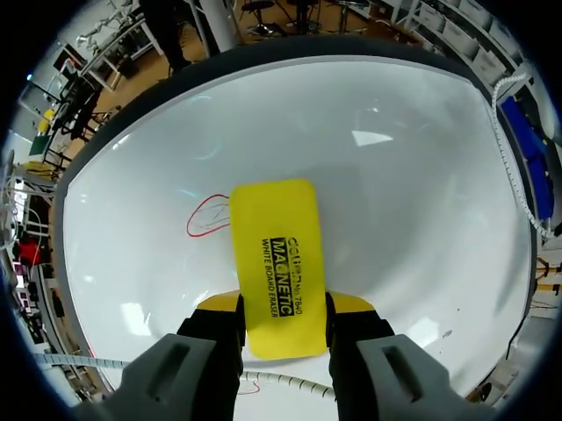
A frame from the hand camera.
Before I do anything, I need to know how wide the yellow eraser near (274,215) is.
1.8 inches.
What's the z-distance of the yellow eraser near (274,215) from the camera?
3.9 inches.
